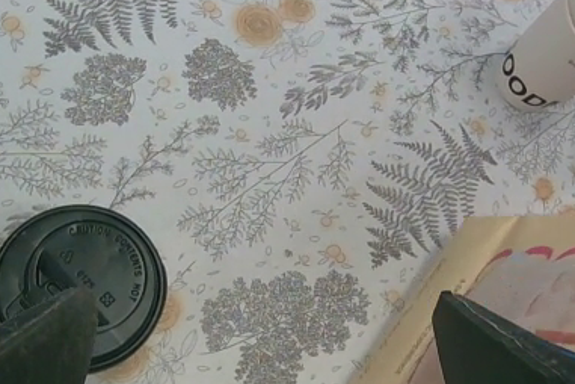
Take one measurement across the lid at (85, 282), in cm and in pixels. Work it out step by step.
Actual span ≈ 8.7 cm
Endpoints: (5, 242), (157, 319)
Apparent span = √((157 - 5)² + (319 - 242)²) = 170 px
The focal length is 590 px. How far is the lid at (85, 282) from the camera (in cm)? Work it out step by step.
Distance from the camera = focal length × actual span / apparent span = 590 × 8.7 / 170 = 30.2 cm
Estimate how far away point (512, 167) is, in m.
0.53
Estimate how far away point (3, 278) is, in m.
0.29
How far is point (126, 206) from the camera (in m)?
0.44
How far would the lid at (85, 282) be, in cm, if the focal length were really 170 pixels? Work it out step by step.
Distance from the camera = focal length × actual span / apparent span = 170 × 8.7 / 170 = 8.7 cm
